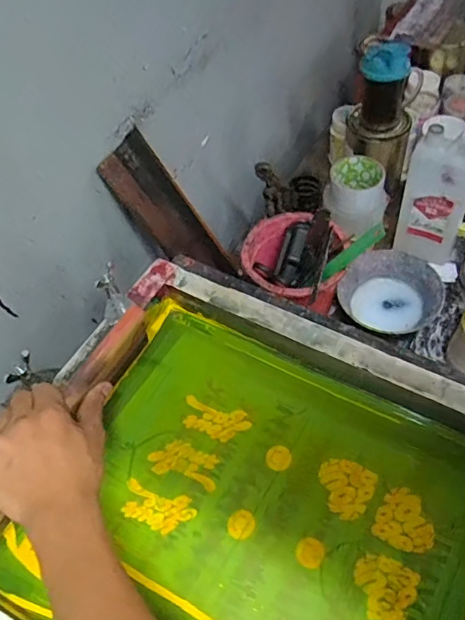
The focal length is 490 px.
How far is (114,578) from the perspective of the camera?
340 mm

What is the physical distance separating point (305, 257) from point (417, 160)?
0.204m

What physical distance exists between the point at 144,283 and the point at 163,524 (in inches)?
10.80

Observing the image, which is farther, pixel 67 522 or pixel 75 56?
pixel 75 56

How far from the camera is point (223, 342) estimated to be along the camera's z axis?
59.0 centimetres

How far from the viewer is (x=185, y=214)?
741 millimetres

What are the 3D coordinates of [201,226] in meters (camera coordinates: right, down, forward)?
(-0.044, -0.123, 0.765)

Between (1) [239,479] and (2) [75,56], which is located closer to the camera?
(1) [239,479]

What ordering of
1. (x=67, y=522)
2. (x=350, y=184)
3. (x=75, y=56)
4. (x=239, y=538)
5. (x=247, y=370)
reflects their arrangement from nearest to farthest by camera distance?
(x=67, y=522) < (x=239, y=538) < (x=247, y=370) < (x=75, y=56) < (x=350, y=184)

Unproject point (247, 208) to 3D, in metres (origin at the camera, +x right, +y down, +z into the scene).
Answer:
(0.035, -0.217, 1.103)

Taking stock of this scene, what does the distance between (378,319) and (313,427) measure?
0.297 metres

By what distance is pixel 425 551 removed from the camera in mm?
424

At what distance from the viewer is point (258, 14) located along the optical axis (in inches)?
40.92

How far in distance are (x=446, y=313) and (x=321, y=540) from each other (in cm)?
45.4

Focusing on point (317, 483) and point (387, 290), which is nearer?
point (317, 483)

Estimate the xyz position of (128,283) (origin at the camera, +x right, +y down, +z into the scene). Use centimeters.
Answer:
(-15.0, -3.6, 74.8)

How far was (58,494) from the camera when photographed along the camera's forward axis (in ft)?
1.283

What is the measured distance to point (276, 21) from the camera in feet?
3.431

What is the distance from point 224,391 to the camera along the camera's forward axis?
55.2 cm

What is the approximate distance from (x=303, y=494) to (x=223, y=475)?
0.084m

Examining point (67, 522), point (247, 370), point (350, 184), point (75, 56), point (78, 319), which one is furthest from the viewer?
point (350, 184)

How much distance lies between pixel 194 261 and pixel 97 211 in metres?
0.151

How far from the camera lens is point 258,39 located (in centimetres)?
107.3
